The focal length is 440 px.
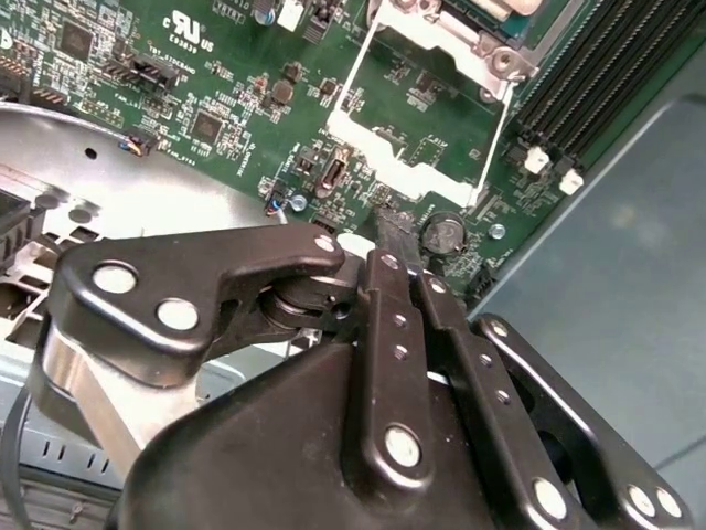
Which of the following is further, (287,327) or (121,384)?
(287,327)

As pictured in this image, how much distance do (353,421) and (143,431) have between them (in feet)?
0.101

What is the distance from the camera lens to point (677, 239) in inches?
5.96

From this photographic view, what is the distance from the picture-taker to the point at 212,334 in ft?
0.234

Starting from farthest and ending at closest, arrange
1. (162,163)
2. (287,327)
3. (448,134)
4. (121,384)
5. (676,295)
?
1. (162,163)
2. (448,134)
3. (676,295)
4. (287,327)
5. (121,384)

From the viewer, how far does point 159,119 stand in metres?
0.192

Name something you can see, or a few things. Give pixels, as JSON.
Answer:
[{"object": "thin wire lever", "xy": [493, 146]}]

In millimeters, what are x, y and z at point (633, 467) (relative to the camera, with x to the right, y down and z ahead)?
(58, 42, 89)

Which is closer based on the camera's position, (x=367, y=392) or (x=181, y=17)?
(x=367, y=392)

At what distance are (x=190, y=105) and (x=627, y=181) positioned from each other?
190 mm

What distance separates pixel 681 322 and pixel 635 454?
2.58 inches

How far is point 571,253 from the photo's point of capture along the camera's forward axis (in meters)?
0.195

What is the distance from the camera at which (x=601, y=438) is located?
0.307ft

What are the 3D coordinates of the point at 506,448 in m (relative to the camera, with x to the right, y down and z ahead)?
(0.026, 0.031, 0.072)

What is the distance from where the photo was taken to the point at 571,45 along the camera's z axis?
0.173m

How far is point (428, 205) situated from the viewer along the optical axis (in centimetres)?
21.5

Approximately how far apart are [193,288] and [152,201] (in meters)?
0.174

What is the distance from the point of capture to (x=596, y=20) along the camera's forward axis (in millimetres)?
169
